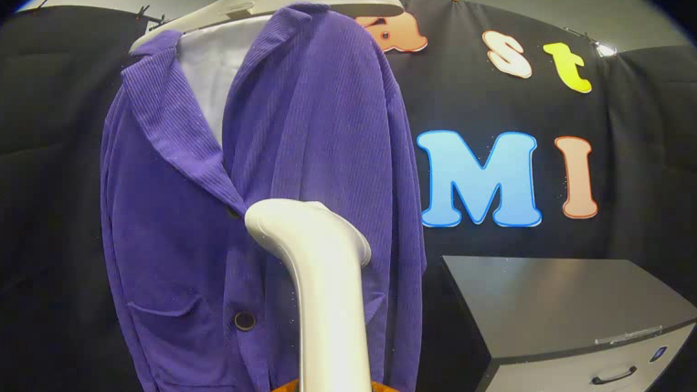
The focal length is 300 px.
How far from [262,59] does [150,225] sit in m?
0.219

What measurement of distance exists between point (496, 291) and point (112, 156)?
54.9 cm

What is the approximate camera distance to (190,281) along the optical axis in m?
0.258

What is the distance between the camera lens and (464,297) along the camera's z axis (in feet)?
1.206

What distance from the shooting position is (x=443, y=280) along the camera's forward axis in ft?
1.548

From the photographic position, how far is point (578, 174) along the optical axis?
75.7 cm

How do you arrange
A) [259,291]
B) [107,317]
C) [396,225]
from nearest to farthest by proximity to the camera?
[259,291]
[396,225]
[107,317]

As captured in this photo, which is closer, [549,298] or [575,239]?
[549,298]

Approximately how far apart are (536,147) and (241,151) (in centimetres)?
84.9

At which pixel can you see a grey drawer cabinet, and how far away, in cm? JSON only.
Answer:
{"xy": [563, 344], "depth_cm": 23.4}

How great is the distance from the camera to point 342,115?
0.873 feet

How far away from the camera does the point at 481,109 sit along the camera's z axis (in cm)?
79.7

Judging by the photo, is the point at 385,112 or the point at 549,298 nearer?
the point at 385,112

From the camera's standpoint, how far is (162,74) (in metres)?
0.247

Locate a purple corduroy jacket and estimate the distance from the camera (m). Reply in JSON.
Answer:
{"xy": [321, 134], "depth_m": 0.266}

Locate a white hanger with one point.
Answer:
[270, 2]

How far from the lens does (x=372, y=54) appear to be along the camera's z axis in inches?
10.78

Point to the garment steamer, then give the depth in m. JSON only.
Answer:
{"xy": [330, 344], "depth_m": 0.103}

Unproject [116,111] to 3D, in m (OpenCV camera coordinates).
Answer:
(-0.276, -0.140, 0.274)

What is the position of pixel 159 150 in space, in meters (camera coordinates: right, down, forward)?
(-0.167, -0.057, 0.231)

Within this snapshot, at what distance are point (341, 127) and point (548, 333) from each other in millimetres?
349
